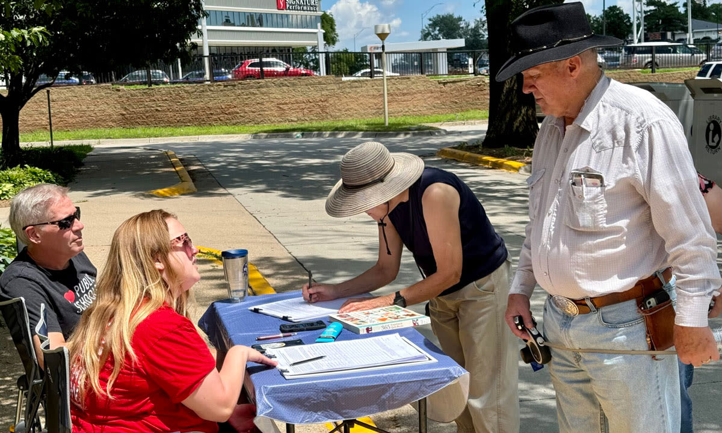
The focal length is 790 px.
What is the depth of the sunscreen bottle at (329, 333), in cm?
319.1
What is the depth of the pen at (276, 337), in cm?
323.2
